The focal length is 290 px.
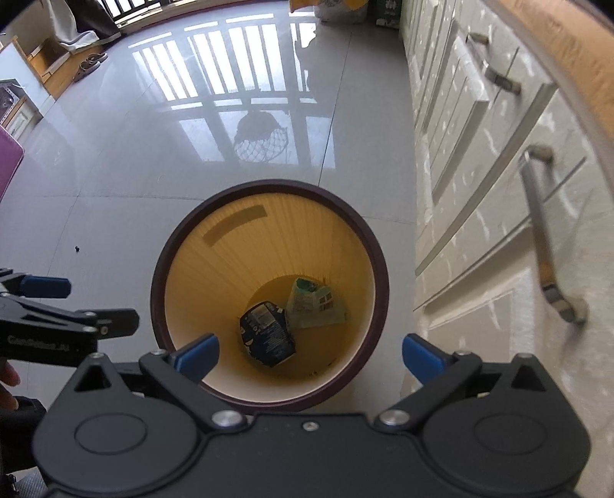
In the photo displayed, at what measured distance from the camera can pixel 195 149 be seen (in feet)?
2.241

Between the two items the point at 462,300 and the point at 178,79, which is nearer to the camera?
the point at 462,300

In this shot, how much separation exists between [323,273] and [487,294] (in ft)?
0.997

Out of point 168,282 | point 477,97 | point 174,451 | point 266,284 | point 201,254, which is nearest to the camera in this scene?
point 174,451

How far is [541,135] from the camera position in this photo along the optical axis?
12.1 cm

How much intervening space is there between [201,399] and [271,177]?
61.4 centimetres

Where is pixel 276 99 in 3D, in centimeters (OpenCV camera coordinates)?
(-10.8, -48.7, 73.2)

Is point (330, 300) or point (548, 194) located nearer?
point (548, 194)

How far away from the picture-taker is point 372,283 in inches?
10.81

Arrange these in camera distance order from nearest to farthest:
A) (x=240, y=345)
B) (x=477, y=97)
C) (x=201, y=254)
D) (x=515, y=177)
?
1. (x=515, y=177)
2. (x=477, y=97)
3. (x=201, y=254)
4. (x=240, y=345)

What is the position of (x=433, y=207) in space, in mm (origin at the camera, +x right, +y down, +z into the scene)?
(173, -84, 383)

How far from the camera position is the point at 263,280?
19.70 inches

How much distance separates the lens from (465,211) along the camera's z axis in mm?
257

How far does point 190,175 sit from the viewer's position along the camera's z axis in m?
0.650

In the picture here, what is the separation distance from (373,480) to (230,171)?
0.691 m

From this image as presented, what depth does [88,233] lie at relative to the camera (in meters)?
0.621

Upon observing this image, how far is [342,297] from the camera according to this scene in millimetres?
469

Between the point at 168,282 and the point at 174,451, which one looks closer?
the point at 174,451

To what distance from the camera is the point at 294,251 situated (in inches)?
17.25

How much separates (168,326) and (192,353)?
20.0cm

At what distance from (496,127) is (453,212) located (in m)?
0.125

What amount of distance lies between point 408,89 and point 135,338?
98.3 centimetres

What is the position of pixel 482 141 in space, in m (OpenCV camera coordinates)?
(0.158, -0.116, 0.215)
